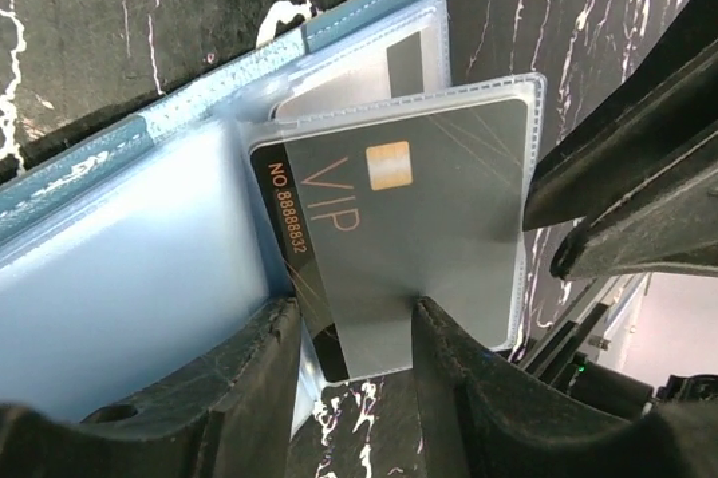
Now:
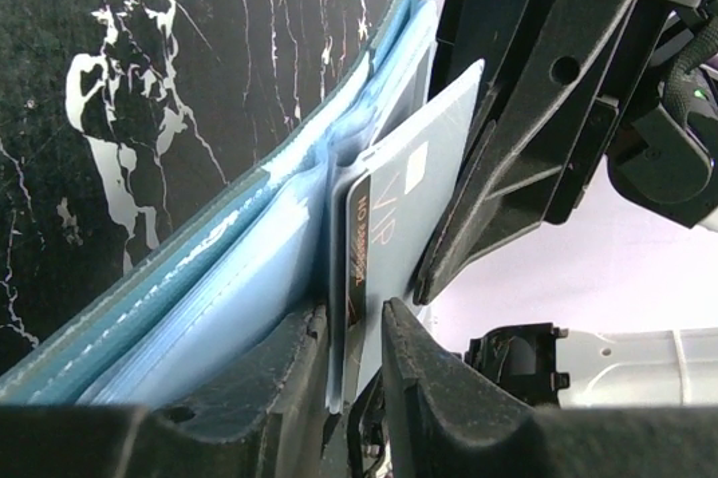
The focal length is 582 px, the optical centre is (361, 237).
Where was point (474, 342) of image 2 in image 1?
[675, 379]
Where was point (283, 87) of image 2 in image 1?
[520, 55]
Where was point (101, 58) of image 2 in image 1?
[305, 7]
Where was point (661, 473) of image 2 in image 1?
on the gripper
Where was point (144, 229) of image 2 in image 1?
hidden
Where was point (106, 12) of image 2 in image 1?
out of view
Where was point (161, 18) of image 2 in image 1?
out of view
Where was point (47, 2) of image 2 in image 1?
out of view
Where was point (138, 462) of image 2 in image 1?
on the gripper
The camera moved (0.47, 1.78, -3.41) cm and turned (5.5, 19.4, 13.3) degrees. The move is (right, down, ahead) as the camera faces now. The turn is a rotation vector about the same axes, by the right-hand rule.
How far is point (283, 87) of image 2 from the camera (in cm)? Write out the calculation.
Match in image 1: (520, 55)
Lens distortion: small
With the camera's turn undone = (520, 55) rotated by (-5.5, -19.4, -13.3) degrees = (282, 110)
Shift in y = 110 - 87 = 23 px
Pixels from centre = 110 - 237 = -127 px
Depth = (focal length * move down - pixels from centre * move ahead) / shift = (582 * 1.78 - (-127) * (-3.41)) / 23 = (1035.96 - 433.07) / 23 = 602.89 / 23 = 26.2 cm
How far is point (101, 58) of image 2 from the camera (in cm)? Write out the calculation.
Match in image 1: (305, 7)
Lens distortion: small
With the camera's turn undone = (305, 7) rotated by (-5.5, -19.4, -13.3) degrees = (47, 92)
Shift in x = 47 - 101 = -54 px
Pixels from centre = 47 - 361 = -314 px
Depth = (focal length * move right - pixels from centre * move ahead) / shift = (582 * 0.47 - (-314) * (-3.41)) / (-54) = (273.54 - 1070.74) / (-54) = -797.2 / (-54) = 14.8 cm
